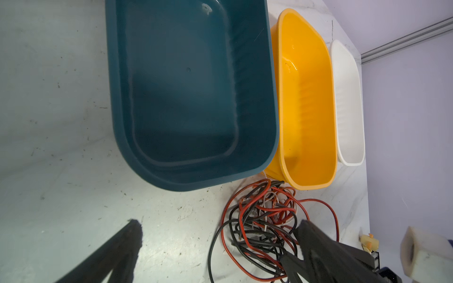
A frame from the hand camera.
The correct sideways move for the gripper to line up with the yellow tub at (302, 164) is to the right.
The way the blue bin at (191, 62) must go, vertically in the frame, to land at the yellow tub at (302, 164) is down.
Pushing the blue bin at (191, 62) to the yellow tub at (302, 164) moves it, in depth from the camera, farther
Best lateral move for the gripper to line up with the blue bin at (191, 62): left.
